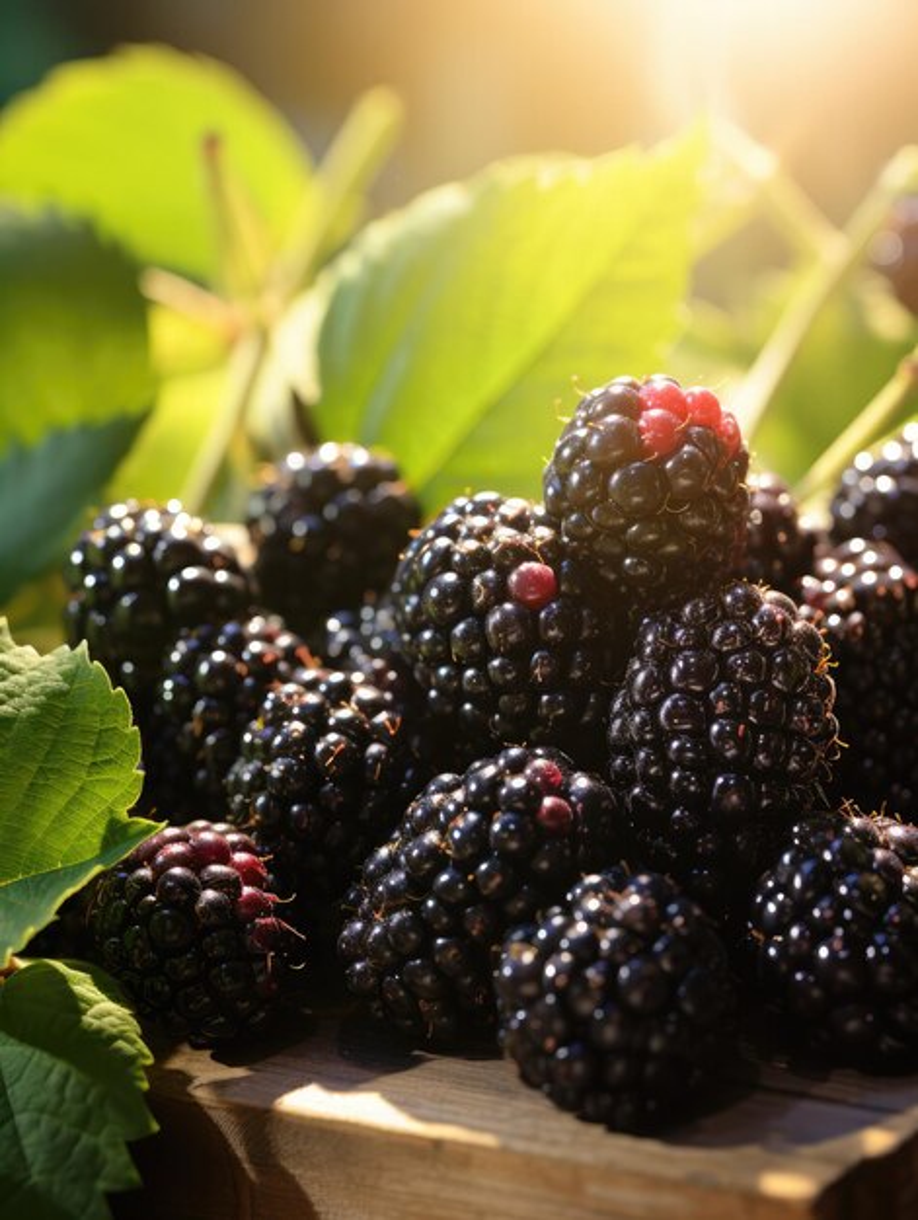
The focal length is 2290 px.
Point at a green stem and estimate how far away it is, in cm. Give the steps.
Pixel: (338, 188)
Edges: (275, 308), (388, 90)
Apparent span = √((388 − 275)² + (308 − 90)²) = 246 px
Actual span ≈ 3.3 cm
Distance from the camera = focal length × actual span ÷ apparent span = 2290 × 3.3 ÷ 246 = 30.7 cm
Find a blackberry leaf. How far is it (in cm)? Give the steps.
Pixel: (503, 310)
Edges: (336, 435), (702, 151)
Apparent span = √((702 − 336)² + (435 − 151)²) = 463 px
Actual span ≈ 5.1 cm
Distance from the camera = focal length × actual span ÷ apparent span = 2290 × 5.1 ÷ 463 = 25.2 cm
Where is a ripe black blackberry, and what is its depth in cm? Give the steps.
Pixel: (722, 737)
Edges: (694, 893), (749, 585)
Apparent span = √((749 − 694)² + (893 − 585)²) = 313 px
Actual span ≈ 2.6 cm
Distance from the camera = focal length × actual span ÷ apparent span = 2290 × 2.6 ÷ 313 = 19.0 cm
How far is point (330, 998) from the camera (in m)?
0.208
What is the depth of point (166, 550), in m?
0.223
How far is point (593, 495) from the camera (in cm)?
19.9
